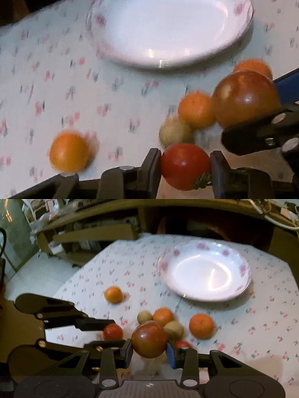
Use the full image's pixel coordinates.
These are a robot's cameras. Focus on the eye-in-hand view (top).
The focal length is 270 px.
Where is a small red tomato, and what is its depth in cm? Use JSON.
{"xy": [185, 165], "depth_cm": 14.2}
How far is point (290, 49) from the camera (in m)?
0.27
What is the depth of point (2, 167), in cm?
19.1
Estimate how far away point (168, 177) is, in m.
0.14
